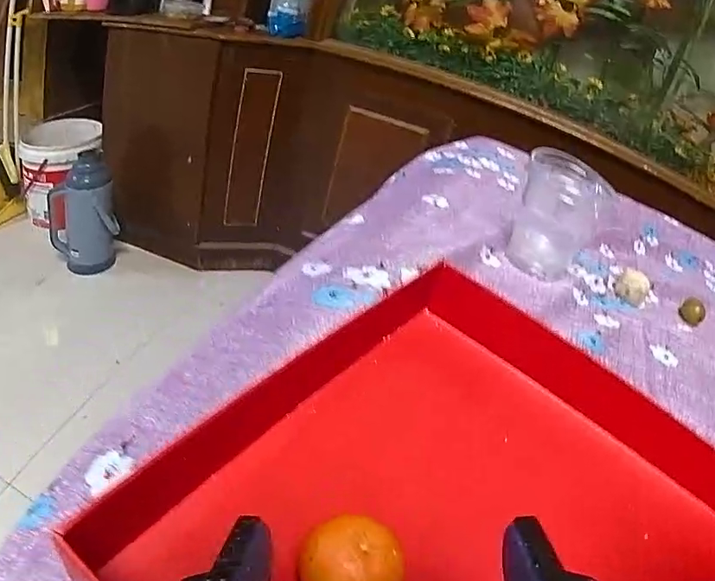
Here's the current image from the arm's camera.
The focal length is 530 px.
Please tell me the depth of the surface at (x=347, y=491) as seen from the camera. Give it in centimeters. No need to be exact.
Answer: 19 centimeters
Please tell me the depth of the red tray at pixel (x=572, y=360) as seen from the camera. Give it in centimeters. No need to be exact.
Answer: 26 centimeters
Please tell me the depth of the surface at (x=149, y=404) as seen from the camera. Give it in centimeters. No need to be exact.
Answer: 21 centimeters
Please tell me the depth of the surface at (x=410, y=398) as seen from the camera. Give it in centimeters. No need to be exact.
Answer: 24 centimeters
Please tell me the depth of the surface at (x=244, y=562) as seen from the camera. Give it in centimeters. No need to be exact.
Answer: 10 centimeters
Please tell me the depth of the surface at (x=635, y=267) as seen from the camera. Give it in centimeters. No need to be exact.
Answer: 49 centimeters
